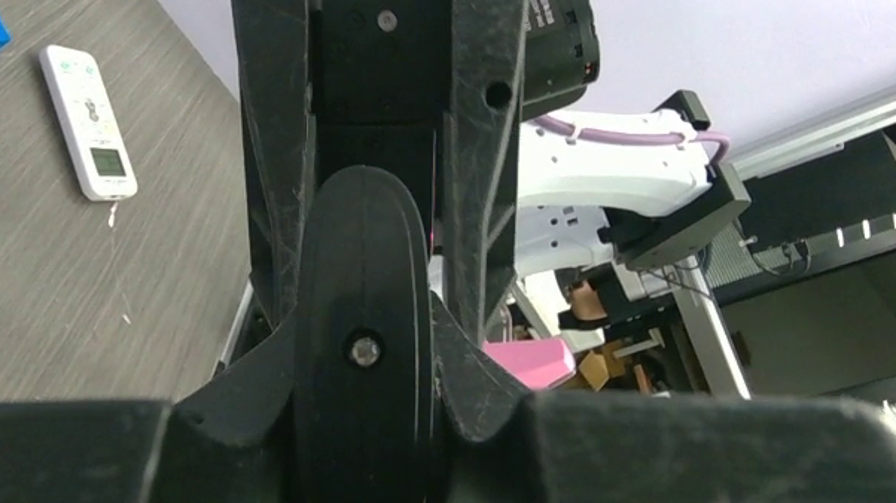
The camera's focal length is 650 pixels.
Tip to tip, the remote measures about 135 mm.
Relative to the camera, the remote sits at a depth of 524 mm.
